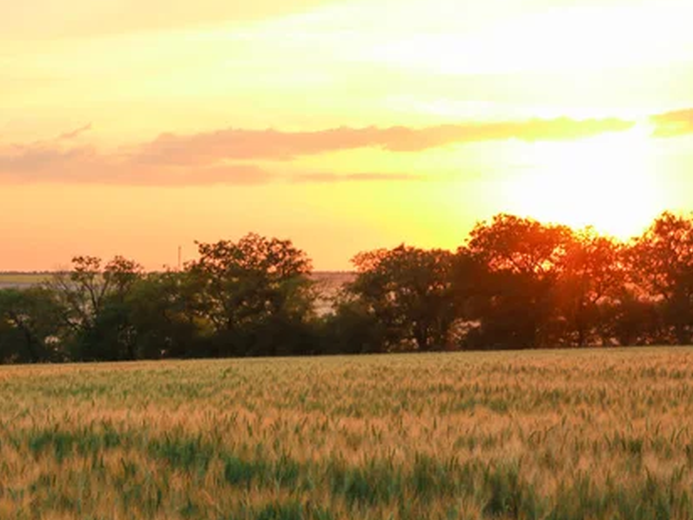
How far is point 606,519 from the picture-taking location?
4814mm

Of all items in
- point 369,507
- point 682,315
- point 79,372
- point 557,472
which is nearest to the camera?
point 369,507

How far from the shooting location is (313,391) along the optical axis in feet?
50.4

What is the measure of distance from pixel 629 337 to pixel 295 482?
7704cm

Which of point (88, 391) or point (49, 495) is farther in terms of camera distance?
point (88, 391)

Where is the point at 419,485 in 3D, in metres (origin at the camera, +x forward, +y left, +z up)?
(6.08, -0.48, -1.49)

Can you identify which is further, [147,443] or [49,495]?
[147,443]

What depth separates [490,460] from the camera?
6.48 meters

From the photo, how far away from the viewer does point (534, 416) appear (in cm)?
1001

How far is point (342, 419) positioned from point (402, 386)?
7.12 meters

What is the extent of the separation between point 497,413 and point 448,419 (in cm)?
145

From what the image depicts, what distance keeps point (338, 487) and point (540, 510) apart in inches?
55.4

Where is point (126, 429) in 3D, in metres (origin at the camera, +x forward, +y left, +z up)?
(9.15, 2.18, -1.69)

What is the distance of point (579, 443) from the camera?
7.65 meters

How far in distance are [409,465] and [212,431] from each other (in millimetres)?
2779

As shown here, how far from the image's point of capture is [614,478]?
5.71 meters

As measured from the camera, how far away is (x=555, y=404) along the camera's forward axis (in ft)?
40.0

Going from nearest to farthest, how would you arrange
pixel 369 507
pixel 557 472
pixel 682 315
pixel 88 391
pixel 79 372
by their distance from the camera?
pixel 369 507, pixel 557 472, pixel 88 391, pixel 79 372, pixel 682 315

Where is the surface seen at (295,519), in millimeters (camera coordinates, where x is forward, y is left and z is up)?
(5082, 283, -1431)

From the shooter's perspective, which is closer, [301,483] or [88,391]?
[301,483]

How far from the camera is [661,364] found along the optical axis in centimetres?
2382

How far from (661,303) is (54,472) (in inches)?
2992

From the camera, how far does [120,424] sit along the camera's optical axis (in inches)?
377
